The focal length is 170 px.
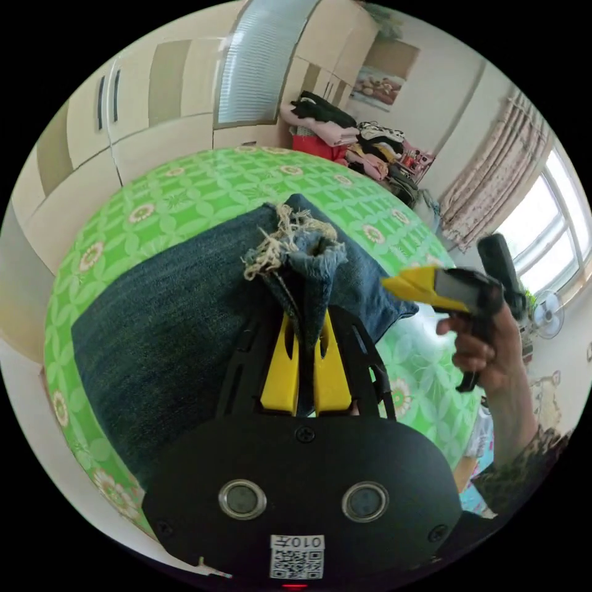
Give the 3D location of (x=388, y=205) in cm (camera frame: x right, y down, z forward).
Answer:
(35.1, -37.0, 55.3)

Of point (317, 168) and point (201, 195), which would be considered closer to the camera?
point (201, 195)

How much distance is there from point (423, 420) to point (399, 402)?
0.258ft

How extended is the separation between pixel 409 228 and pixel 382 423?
2.190 ft

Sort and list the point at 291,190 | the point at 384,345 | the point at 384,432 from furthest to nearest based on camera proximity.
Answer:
1. the point at 291,190
2. the point at 384,345
3. the point at 384,432

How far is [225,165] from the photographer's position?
1.454ft

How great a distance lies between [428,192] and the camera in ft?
4.764

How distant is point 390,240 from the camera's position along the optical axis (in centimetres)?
42.4

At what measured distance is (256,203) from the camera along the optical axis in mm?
361

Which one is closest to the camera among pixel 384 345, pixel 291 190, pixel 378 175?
pixel 384 345

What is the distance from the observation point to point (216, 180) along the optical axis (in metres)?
0.388

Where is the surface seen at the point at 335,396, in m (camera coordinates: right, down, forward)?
(0.015, 0.039, 0.063)

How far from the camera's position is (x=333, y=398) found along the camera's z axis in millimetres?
63

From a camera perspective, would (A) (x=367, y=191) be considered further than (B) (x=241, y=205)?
Yes

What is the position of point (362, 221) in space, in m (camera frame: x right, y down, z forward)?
(0.181, -0.221, 0.429)

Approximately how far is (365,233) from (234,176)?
412 millimetres

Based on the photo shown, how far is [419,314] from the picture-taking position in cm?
31.7

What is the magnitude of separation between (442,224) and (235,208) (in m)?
2.223

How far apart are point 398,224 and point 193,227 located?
59.6 cm

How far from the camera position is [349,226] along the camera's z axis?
0.398m

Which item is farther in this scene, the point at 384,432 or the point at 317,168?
the point at 317,168

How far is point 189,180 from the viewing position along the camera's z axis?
37.0 centimetres

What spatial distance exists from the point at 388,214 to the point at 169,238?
25.39 inches
